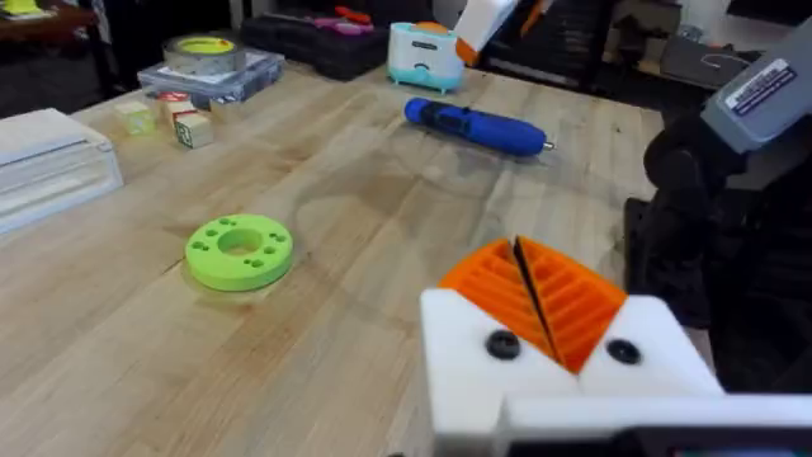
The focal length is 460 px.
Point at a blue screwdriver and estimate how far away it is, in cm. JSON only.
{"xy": [511, 135], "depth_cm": 62.4}
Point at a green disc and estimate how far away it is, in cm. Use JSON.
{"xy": [241, 246], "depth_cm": 42.3}
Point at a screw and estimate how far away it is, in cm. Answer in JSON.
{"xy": [503, 347], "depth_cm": 11.3}
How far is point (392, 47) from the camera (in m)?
0.78
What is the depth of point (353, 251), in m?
0.44
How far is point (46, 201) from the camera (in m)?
0.43
